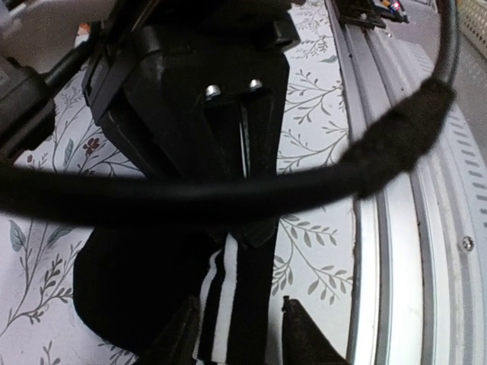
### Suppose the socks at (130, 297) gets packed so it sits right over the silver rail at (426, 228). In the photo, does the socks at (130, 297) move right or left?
right

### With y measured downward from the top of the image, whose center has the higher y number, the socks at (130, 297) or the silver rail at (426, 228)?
the socks

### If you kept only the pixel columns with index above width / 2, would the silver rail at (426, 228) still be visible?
yes

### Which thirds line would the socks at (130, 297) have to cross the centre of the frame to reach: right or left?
right

